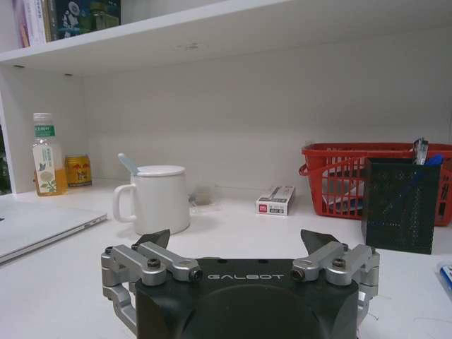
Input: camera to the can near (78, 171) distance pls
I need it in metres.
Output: The depth is 0.754 metres.
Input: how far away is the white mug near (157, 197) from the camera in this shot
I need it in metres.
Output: About 0.402 metres from the camera.
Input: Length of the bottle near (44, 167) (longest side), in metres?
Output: That's around 0.204 metres.
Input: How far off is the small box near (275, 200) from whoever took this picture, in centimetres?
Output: About 50.9 centimetres.
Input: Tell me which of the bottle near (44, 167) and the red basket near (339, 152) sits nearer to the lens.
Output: The nearer one is the red basket.
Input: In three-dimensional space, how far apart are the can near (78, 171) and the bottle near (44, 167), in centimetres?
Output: 9.3 centimetres
